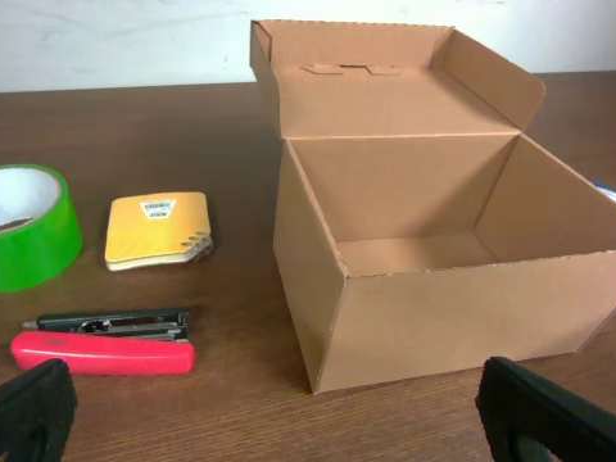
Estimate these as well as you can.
**Question:** From the camera's view, which side of the tape roll should you push, right or left, to slide it away from the yellow spiral notebook?
A) right B) left
**Answer:** A) right

**Question:** If the yellow spiral notebook were nudged slightly to the right from the camera's view, would the yellow spiral notebook and the tape roll end up closer together or further apart?
A) closer together B) further apart
**Answer:** B) further apart

